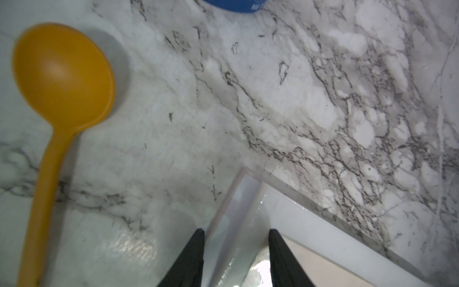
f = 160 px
Q: State the gripper-frame displacement from the fingertips to the orange spoon located at x=62, y=81. Answer in a sentence.
A: You'd move 0.079 metres to the left, 0.080 metres up and 0.015 metres forward.
